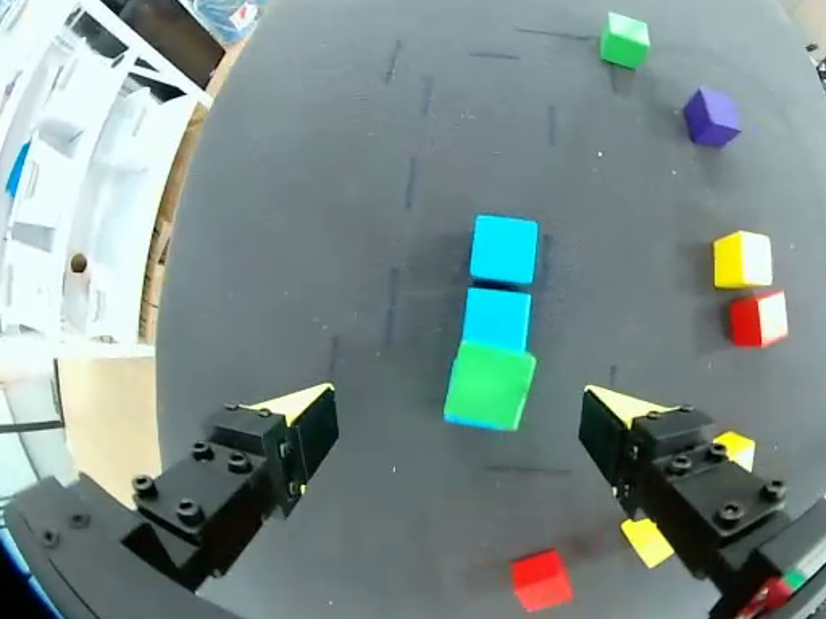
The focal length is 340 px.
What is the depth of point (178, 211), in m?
0.219
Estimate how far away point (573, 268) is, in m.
0.185
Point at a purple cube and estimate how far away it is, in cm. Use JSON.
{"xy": [712, 118], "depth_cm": 16.0}
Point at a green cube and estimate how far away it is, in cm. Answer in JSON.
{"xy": [491, 379], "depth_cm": 12.4}
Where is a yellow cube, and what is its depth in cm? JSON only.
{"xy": [741, 252], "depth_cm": 14.7}
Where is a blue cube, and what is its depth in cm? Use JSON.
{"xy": [504, 244], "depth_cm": 16.0}
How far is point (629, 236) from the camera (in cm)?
18.5
